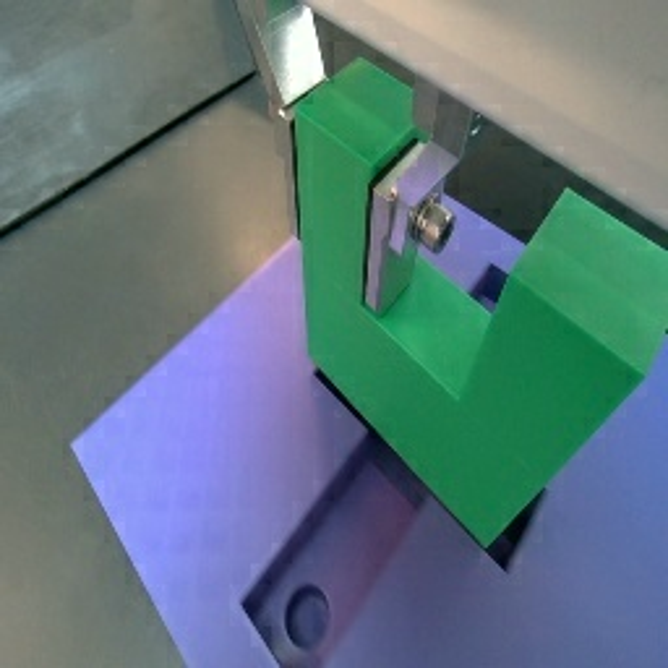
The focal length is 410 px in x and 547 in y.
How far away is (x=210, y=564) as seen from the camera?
0.160 meters

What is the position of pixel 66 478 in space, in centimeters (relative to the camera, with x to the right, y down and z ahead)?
(-15.4, 6.5, 23.9)

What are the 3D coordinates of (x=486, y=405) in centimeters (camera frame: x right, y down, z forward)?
(4.8, 1.6, 12.2)

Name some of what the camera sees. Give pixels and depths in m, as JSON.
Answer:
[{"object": "board", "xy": [186, 444], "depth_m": 0.186}]

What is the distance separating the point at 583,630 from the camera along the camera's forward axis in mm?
144

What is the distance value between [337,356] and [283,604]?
82 millimetres

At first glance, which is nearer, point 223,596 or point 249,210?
point 223,596

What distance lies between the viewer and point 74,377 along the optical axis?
0.273 metres

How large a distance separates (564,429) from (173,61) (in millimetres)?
444

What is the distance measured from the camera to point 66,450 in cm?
24.7

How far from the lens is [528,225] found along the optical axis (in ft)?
0.998

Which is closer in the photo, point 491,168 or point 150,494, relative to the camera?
point 150,494

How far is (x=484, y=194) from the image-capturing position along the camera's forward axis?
0.321 m

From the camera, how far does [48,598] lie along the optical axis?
0.207 meters

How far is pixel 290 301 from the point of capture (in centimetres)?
22.5

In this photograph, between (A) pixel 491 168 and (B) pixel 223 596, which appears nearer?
(B) pixel 223 596

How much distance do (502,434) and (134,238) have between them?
313mm

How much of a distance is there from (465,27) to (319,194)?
0.232ft
